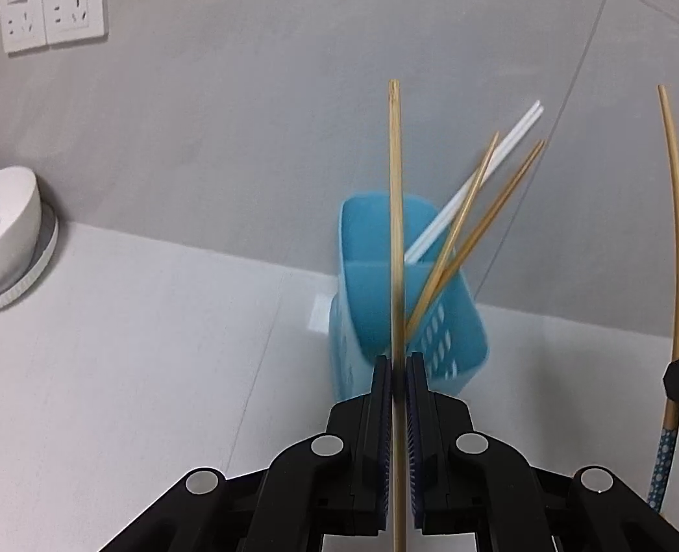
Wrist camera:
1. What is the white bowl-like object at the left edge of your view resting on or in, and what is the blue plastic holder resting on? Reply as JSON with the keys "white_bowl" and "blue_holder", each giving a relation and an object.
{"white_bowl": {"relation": "on", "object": "round coaster or saucer"}, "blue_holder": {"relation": "on", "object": "white surface"}}
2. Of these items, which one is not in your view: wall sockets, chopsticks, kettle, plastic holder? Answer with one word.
Kettle
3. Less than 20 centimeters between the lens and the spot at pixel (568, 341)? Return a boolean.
false
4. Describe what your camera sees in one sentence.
My black gripper is holding a wooden chopstick upright in front of a blue plastic holder with more chopsticks in it, on a white surface against a grey wall.
